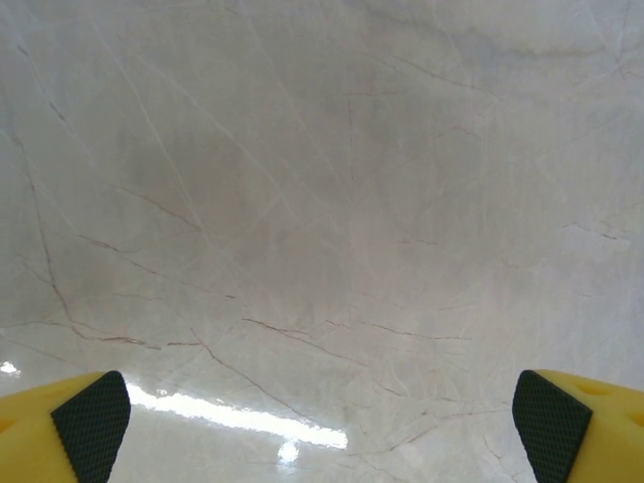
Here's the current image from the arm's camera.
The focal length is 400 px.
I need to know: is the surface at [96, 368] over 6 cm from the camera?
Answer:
yes
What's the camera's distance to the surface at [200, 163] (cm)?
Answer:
11.5 cm
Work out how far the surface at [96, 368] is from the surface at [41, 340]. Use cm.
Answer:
1.7 cm
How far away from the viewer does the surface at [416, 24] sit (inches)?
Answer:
5.0 in
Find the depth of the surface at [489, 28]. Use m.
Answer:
0.136 m
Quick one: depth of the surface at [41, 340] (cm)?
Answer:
11.0 cm
